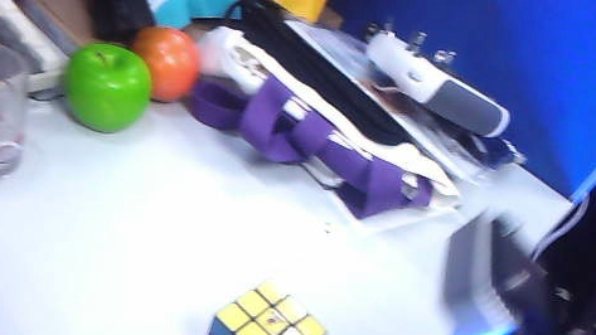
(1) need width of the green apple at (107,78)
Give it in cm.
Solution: about 7.5 centimeters
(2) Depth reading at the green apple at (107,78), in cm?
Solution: about 51.5 centimeters
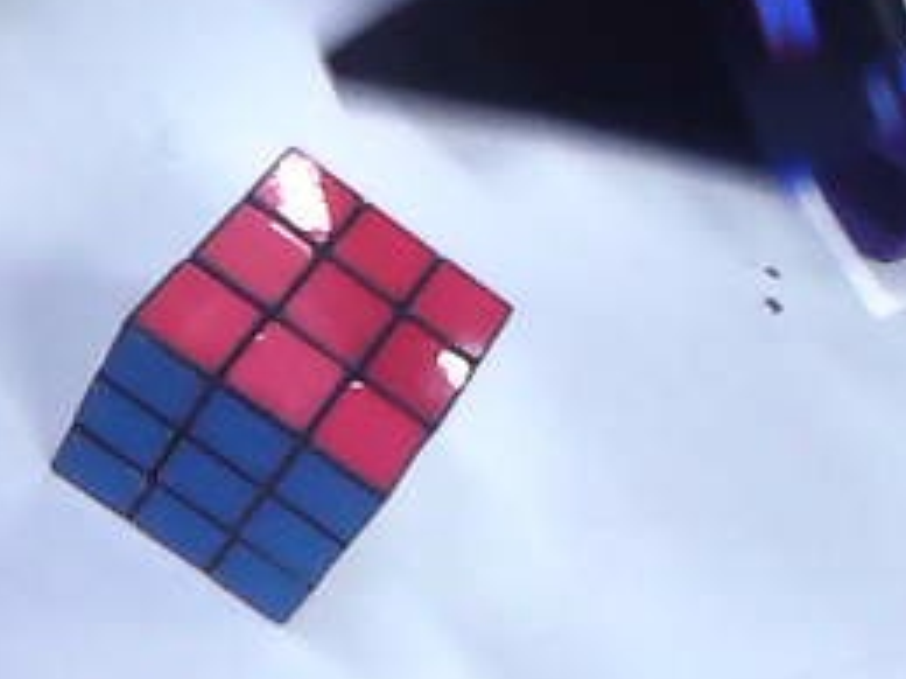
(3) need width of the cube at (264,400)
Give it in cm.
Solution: about 5.4 centimeters
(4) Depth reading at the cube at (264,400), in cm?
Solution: about 27.5 centimeters
